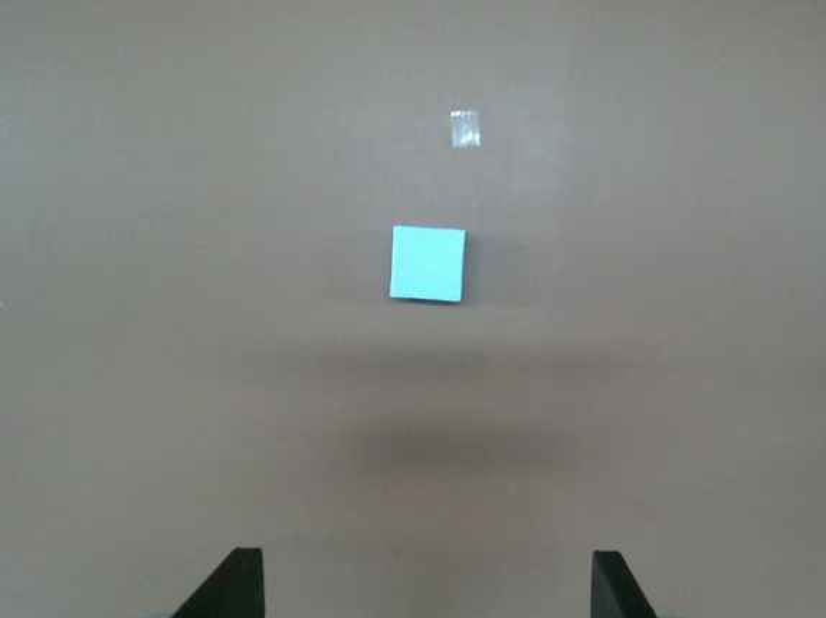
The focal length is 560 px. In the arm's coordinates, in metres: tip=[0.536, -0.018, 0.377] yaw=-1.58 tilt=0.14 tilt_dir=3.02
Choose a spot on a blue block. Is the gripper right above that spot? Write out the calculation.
Blue block: at (426, 269)
Where the gripper would land: (460, 325)
Error right in the picture ≈ -0.027 m
Error up in the picture ≈ 0.058 m
Picture right, in the arm's axes = (cos(yaw), sin(yaw)) = (cos(-1.58), sin(-1.58)) = (-0.009, -1.000)
Picture up, in the arm's axes = (-sin(yaw), cos(yaw)) = (1.000, -0.009)
Move = error right × picture right + error up × picture up = -0.027 × (-0.009, -1.000) + 0.058 × (1.000, -0.009) = (0.058, 0.026) m
Target = tip + move = (0.536, -0.018) + (0.058, 0.026) = (0.594, 0.008) m
Length of the move = √(0.058² + 0.026²) = 0.064 m
Lined up (within 0.02 m)? 0.064 ≥ 0.02, so no
